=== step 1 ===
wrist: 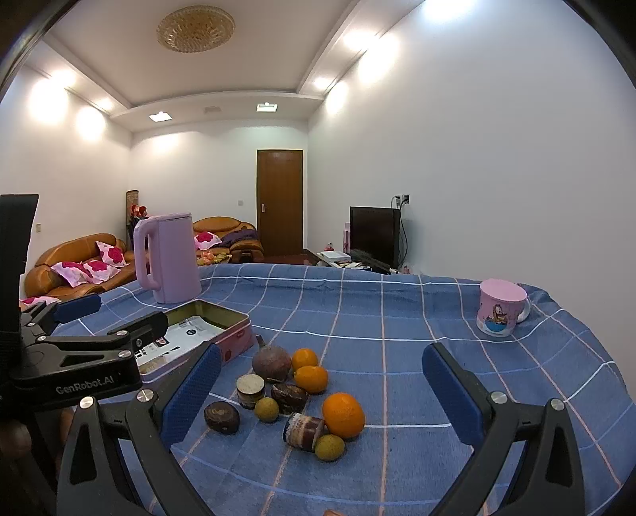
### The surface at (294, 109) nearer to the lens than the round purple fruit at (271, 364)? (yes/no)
No

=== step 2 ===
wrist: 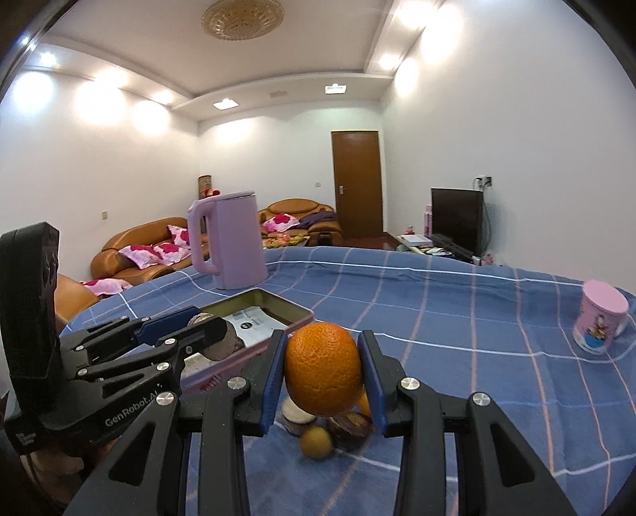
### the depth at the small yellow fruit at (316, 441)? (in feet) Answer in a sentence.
That's 0.5 feet.

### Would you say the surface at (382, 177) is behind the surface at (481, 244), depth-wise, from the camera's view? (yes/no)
Yes

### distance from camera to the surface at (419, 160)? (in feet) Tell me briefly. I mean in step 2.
8.3 feet, roughly.

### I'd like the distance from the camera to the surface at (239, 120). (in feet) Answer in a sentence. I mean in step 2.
I'd say 12.7 feet.

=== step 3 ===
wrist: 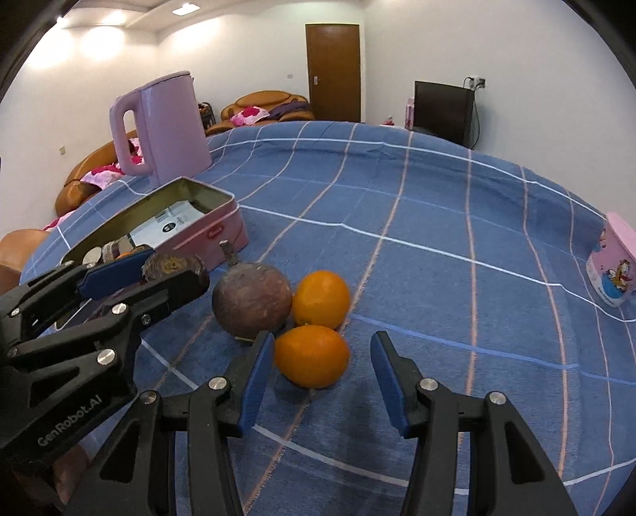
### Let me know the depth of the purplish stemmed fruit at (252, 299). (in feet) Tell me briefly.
Approximately 0.4 feet.

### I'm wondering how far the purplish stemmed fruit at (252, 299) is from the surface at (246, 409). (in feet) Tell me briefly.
Around 0.2 feet.

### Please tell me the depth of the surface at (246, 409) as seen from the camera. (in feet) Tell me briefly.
About 0.2 feet.

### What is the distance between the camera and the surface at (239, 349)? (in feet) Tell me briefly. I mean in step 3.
0.5 feet or so.

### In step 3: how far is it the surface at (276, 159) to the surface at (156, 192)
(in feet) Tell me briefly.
Roughly 0.7 feet in a straight line.

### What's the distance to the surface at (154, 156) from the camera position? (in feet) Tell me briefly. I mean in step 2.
9.0 feet from the camera.

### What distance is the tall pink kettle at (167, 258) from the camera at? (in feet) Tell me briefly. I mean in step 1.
Somewhere near 1.6 feet.

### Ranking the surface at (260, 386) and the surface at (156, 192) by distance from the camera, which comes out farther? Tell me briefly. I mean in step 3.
Probably the surface at (156, 192).

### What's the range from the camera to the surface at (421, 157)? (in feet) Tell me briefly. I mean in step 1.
About 4.8 feet.

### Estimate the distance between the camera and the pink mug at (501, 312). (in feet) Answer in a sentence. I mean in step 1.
I'd estimate 1.1 feet.

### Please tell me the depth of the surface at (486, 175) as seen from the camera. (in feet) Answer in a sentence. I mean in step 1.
The surface at (486, 175) sits about 3.2 feet away.

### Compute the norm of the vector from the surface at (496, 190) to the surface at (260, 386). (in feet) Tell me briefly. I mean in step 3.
Close to 1.1 feet.

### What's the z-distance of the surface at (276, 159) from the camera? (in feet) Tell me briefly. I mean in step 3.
Roughly 1.2 feet from the viewpoint.

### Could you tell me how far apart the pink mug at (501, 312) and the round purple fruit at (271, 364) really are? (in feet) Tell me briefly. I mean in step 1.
Estimated: 1.3 feet.

